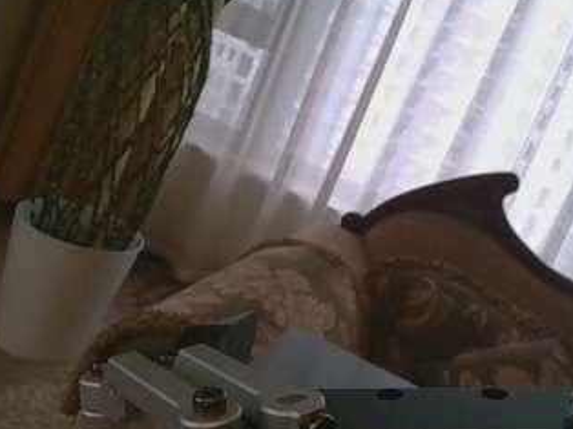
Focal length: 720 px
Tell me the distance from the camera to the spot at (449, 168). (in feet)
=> about 7.6 feet
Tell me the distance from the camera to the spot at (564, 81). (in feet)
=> about 7.2 feet
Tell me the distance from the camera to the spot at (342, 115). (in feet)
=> about 8.0 feet
